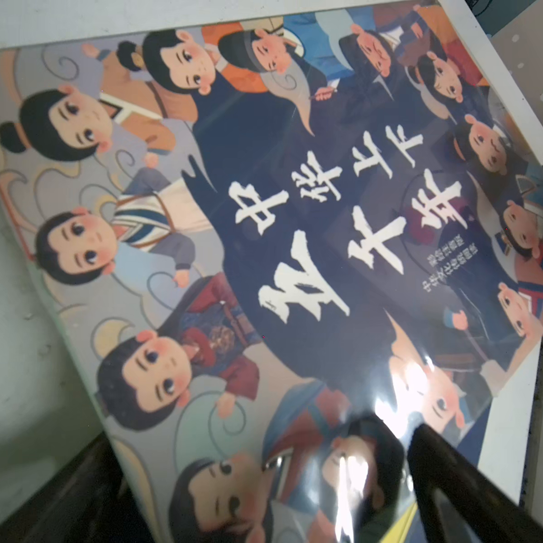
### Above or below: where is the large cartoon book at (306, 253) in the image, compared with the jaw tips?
Above.

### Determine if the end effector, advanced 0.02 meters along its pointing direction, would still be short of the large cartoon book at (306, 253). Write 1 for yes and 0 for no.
1

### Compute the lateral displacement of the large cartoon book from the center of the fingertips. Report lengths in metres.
Right by 0.016 meters.

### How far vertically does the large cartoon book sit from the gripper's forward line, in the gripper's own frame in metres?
Up by 0.041 meters.

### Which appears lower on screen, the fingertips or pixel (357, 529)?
Pixel (357, 529).

